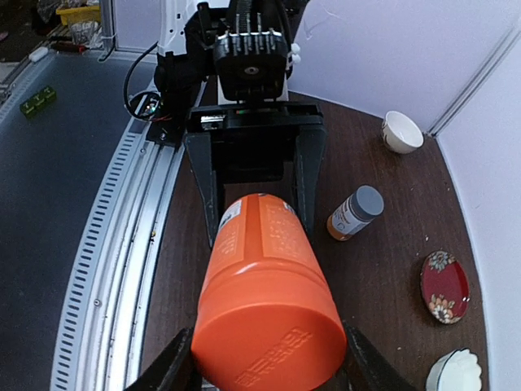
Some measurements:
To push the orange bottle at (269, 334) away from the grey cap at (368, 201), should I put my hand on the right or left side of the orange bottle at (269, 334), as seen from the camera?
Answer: right
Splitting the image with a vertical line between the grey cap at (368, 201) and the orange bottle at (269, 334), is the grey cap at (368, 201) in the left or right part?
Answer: right
